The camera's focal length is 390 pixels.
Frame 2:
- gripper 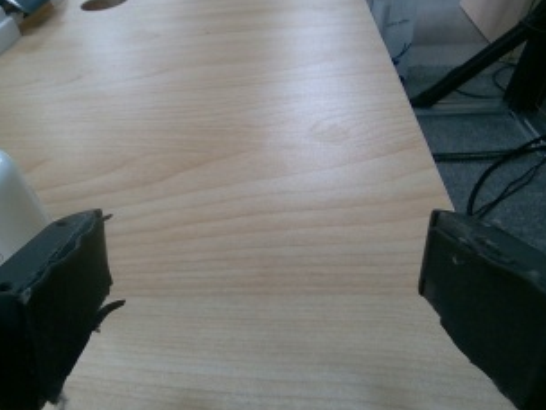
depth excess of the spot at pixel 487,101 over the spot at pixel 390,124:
27.9 inches
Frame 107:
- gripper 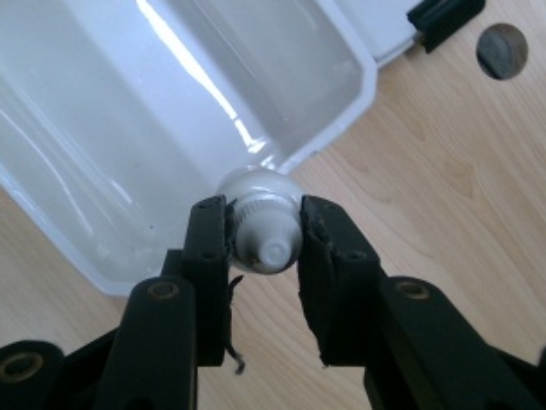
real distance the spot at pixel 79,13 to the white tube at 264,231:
11.2 inches
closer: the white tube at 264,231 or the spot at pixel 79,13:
the white tube at 264,231
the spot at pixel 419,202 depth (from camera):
13.8 inches
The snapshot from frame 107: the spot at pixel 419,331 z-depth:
2.5 inches
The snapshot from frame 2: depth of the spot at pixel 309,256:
5.9 inches
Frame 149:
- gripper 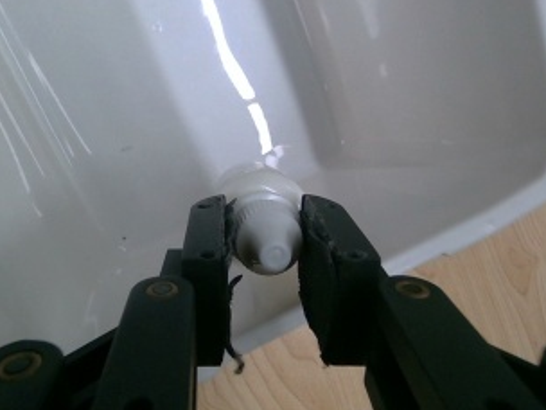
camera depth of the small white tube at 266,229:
3.8 inches
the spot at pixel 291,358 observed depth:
9.9 inches
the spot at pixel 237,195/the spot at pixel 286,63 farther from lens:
the spot at pixel 286,63
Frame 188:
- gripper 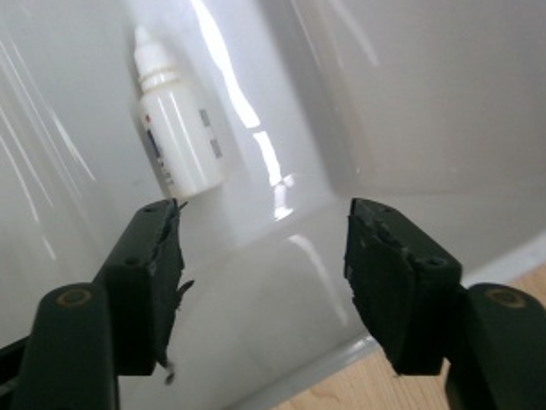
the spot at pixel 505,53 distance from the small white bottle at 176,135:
5.1 inches
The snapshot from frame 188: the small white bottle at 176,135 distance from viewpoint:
7.0 inches
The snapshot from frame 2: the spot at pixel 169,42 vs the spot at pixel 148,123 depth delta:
3.2 inches
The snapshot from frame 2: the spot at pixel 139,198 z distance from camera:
7.0 inches
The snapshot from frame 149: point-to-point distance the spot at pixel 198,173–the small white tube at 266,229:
5.1 inches
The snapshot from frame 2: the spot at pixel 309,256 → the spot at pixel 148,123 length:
5.1 inches
